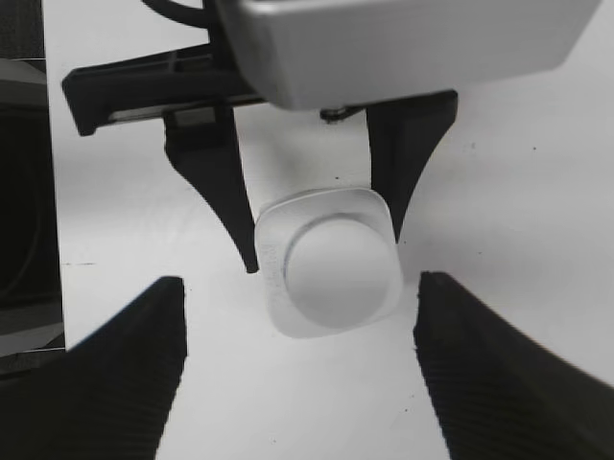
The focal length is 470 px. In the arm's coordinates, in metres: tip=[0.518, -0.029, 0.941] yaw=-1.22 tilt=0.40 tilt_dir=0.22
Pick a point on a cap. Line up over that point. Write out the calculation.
Cap: at (341, 268)
Where the gripper would land: (294, 278)
Error right in the picture ≈ 0.017 m
Error up in the picture ≈ 0.003 m
Picture right, in the arm's axes = (cos(yaw), sin(yaw)) = (cos(-1.22), sin(-1.22)) = (0.344, -0.939)
Picture up, in the arm's axes = (-sin(yaw), cos(yaw)) = (0.939, 0.344)
Move = error right × picture right + error up × picture up = 0.017 × (0.344, -0.939) + 0.003 × (0.939, 0.344) = (0.009, -0.015) m
Target = tip + move = (0.518, -0.029) + (0.009, -0.015) = (0.527, -0.044) m
Length of the move = √(0.009² + (-0.015)²) = 0.017 m
Lined up to begin with (within 0.02 m)? 0.017 < 0.02, so yes
